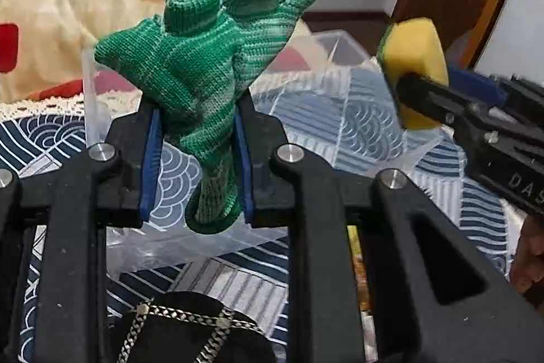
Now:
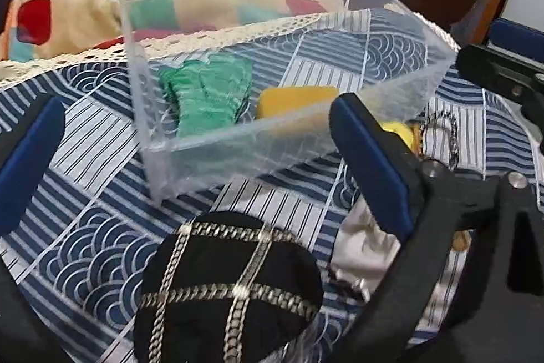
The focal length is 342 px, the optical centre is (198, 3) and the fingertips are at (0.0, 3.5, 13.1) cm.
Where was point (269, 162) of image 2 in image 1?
[233, 240]
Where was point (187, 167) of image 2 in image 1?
[147, 242]
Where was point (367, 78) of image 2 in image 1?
[343, 149]
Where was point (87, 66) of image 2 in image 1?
[48, 119]
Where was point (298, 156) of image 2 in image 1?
[263, 234]
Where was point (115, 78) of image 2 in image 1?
[76, 135]
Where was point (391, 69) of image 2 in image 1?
[368, 138]
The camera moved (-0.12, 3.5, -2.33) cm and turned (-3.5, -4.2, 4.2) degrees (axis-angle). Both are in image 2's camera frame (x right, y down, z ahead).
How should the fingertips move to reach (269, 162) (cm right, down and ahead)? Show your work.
Match in image 1: (233, 240)
Lens distortion: too large to triangulate
Depth ~ 21.1 cm
Right of the camera ~ 4.9 cm
Down from the camera ~ 10.8 cm
Offset = (right, down, depth) - fingertips = (4.9, 10.8, 21.1) - (0.0, 3.5, 13.1) = (4.9, 7.3, 8.0) cm
Between the fingers? no
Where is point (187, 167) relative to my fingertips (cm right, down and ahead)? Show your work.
Match in image 1: (147, 242)
Lens distortion: too large to triangulate
Depth ~ 18.4 cm
Right of the camera ~ -0.6 cm
Down from the camera ~ 9.7 cm
Offset = (right, down, depth) - fingertips = (-0.6, 9.7, 18.4) - (0.0, 3.5, 13.1) = (-0.6, 6.2, 5.3) cm
Between the fingers? no
